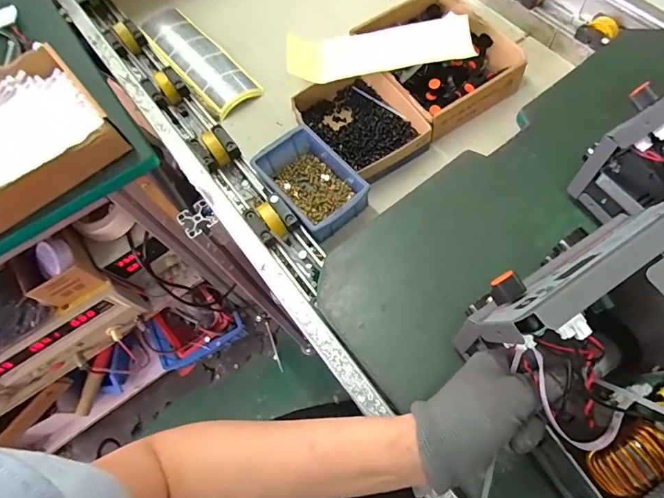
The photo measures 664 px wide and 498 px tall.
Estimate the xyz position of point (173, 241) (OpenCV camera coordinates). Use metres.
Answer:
(-0.278, -0.014, 0.762)

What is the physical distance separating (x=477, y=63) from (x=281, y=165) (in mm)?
354

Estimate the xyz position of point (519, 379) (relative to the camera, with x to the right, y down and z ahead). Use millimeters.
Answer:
(129, 89, 268)

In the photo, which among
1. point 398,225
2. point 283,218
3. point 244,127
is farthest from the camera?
point 244,127

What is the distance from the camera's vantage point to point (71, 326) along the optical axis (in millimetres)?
741

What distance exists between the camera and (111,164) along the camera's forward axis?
536 mm

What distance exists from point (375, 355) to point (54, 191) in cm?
43.2

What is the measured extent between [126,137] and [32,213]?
0.141m

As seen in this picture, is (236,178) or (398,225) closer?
(398,225)

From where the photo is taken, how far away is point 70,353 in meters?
0.783

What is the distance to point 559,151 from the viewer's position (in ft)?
1.524

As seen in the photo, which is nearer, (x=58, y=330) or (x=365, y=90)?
(x=365, y=90)

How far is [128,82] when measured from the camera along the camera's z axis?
1.934ft

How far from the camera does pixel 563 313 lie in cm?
21.2

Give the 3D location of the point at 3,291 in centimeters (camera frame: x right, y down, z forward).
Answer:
(-51.3, 6.7, 69.6)

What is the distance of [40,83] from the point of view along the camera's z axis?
0.561 metres

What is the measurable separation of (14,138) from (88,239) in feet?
0.613

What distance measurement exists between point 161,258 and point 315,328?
51.8 cm

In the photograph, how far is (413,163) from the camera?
57.7 cm

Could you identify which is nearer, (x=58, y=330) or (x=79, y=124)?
(x=79, y=124)

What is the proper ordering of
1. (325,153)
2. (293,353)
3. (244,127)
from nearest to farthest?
(325,153) < (244,127) < (293,353)

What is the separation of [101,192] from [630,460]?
597 millimetres

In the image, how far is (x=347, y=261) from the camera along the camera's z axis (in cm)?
43.1
